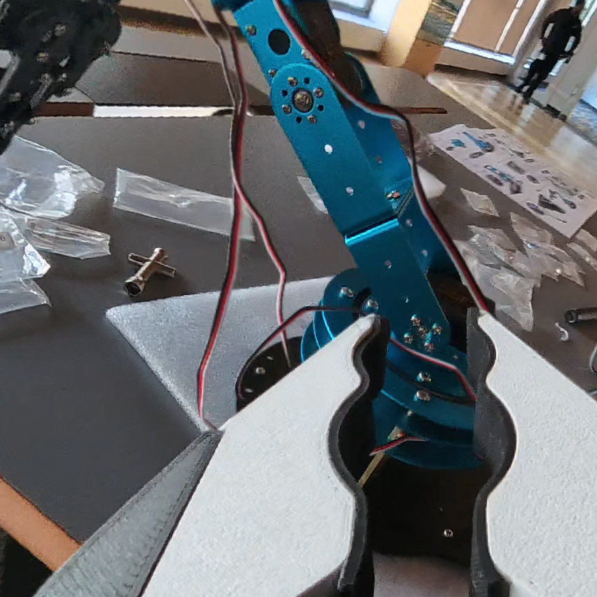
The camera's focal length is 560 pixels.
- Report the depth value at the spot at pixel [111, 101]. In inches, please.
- Estimated at 22.1 inches.
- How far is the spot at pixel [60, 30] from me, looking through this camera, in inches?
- Somewhere near 10.3 inches.
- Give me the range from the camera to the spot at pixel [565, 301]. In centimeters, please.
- It's roughly 60.9 centimeters from the lens.
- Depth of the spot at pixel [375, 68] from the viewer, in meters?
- Roughly 1.170 meters from the viewpoint.
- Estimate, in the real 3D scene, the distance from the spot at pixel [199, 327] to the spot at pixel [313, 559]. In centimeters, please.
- About 28.0 centimeters.
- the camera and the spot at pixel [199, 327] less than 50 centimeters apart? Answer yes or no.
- yes
